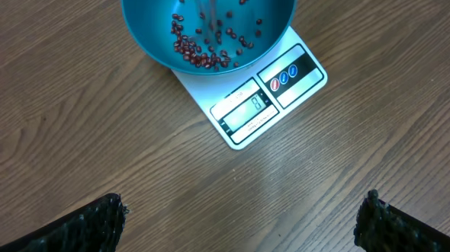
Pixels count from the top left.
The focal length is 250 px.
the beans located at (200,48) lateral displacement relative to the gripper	5.3 cm to the left.
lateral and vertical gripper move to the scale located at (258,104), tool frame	1.7 cm to the right, 4.4 cm down.
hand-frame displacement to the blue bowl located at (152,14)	10.4 cm to the left, 5.9 cm up, 22.9 cm forward.
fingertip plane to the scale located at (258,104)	21.1 cm.
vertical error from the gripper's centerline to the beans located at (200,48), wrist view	2.0 cm up.
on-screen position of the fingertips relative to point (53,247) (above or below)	Above.
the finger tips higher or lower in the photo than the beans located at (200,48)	Lower.
